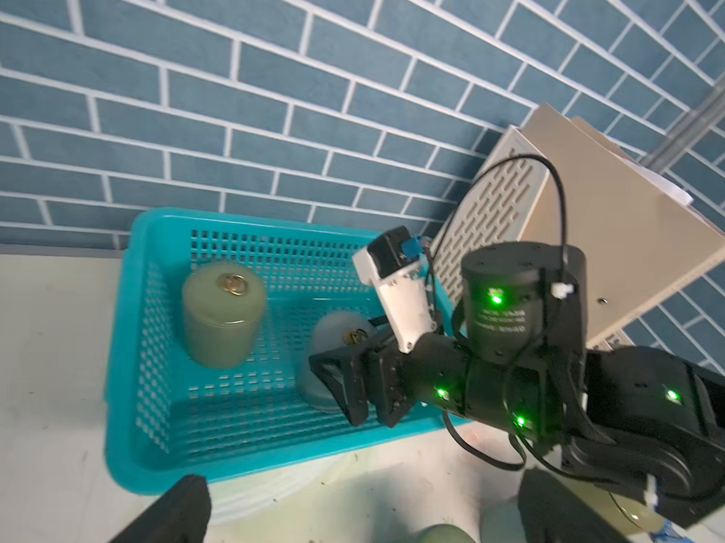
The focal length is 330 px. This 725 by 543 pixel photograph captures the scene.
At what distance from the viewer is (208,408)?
336 millimetres

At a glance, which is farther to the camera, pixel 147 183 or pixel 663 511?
pixel 147 183

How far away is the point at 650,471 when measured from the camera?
14.3cm

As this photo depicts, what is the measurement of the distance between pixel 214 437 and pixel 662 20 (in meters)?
0.725

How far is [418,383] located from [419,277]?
0.261 feet

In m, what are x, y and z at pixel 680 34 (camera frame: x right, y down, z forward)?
(0.440, -0.307, 0.473)

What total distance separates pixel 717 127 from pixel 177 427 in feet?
3.017

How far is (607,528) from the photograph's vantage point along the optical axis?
0.064m

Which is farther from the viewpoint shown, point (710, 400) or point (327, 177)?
point (327, 177)

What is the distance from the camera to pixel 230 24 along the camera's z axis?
0.319 m

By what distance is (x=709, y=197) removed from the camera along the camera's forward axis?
1.929 ft

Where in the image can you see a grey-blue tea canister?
[336,342]

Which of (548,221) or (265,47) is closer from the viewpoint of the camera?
(265,47)

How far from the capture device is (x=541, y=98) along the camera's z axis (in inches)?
18.88

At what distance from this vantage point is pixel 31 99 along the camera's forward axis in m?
0.313

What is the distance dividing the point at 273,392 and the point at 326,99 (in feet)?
1.064

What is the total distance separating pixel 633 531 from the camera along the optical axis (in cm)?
34.6

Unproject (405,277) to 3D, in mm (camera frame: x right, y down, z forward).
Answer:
(34, 6, 261)
